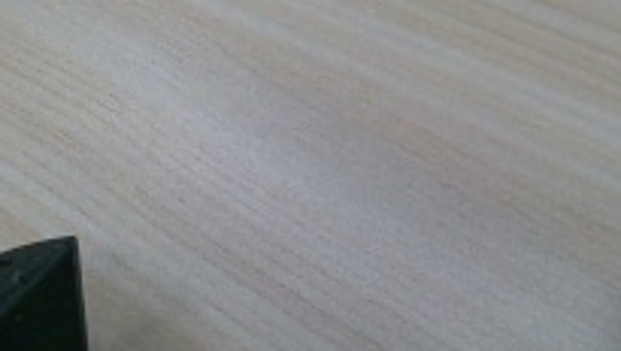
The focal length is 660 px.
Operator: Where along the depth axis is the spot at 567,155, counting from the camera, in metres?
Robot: 0.118 metres from the camera.
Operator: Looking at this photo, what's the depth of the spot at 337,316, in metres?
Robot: 0.104 metres.
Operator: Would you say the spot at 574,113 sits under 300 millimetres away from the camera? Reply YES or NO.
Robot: YES
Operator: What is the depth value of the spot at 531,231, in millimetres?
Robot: Close to 111 millimetres.
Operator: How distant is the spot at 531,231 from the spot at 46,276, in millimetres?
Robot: Roughly 77 millimetres in a straight line.
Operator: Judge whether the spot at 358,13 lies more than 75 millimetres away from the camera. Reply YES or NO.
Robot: YES
